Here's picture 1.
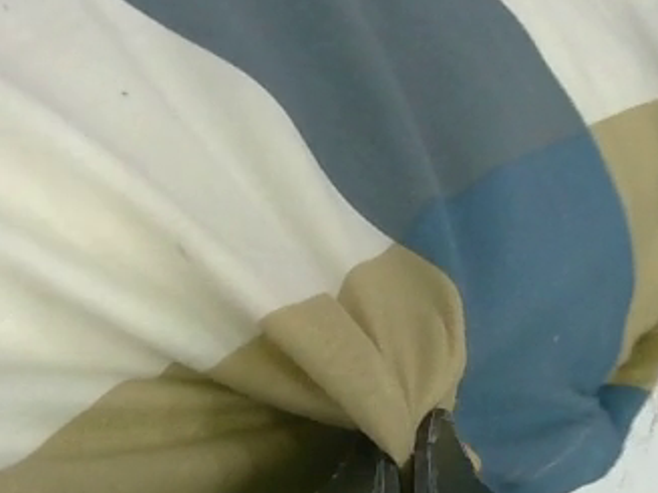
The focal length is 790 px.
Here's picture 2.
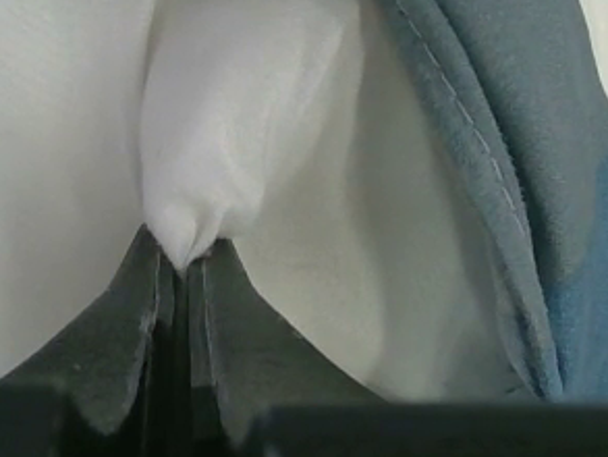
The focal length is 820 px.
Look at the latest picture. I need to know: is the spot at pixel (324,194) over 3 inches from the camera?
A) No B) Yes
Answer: B
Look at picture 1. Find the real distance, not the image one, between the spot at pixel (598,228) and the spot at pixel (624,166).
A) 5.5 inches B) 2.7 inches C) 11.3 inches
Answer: B
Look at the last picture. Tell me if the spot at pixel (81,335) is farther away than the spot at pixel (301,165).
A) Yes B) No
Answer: B
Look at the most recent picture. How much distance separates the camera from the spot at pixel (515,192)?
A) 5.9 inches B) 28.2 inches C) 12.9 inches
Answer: A
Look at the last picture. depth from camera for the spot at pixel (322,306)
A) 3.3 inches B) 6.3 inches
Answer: B
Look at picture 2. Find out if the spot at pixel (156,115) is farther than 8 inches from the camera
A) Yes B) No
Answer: B
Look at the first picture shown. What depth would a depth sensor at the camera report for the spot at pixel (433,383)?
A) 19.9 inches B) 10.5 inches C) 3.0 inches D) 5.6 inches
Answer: D
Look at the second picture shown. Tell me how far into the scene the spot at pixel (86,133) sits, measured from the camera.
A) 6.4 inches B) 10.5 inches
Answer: A
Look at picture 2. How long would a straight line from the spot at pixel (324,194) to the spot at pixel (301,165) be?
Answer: 0.3 inches.
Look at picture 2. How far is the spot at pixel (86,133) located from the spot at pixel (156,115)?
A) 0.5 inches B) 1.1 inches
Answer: B
